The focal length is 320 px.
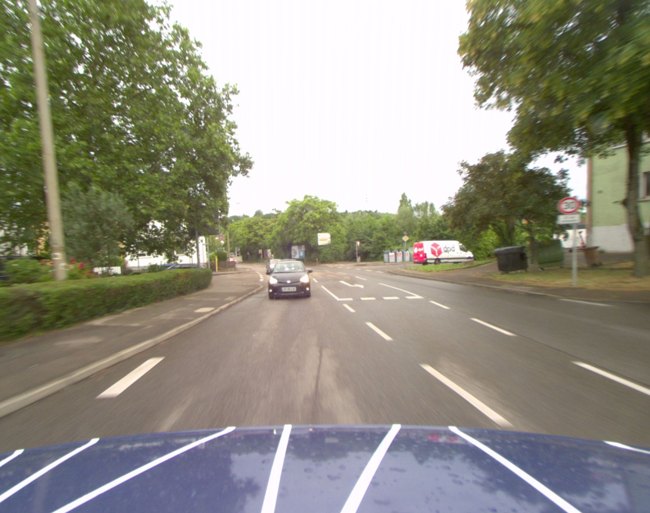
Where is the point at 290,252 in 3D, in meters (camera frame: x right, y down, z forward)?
(-7.69, -0.80, 66.24)

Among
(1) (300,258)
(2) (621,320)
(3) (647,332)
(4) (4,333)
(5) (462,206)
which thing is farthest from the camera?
(1) (300,258)

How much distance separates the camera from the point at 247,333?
7.29m

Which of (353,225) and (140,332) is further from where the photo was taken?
(353,225)

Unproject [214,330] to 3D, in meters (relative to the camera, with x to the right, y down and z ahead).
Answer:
(-2.74, 1.82, 7.52)

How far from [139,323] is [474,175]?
1599 cm

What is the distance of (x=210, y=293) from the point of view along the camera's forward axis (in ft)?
47.7

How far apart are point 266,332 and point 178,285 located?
22.2ft

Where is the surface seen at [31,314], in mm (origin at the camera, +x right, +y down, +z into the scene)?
(-6228, 1233, 6083)

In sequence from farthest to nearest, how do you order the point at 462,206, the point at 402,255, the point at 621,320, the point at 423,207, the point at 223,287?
the point at 423,207 → the point at 402,255 → the point at 223,287 → the point at 462,206 → the point at 621,320

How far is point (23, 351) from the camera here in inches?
214

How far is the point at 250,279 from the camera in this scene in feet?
84.9

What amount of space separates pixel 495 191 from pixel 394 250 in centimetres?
2706

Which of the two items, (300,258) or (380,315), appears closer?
(380,315)

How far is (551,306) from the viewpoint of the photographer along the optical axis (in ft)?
32.0

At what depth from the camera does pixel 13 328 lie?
19.0ft

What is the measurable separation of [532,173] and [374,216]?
48.6 metres

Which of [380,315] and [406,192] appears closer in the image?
[380,315]

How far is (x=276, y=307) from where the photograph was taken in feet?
36.3

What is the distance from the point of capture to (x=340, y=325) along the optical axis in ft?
25.4

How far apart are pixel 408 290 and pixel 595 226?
12.9 metres

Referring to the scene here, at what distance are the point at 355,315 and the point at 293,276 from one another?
12.8 ft

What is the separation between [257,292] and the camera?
15.7 meters
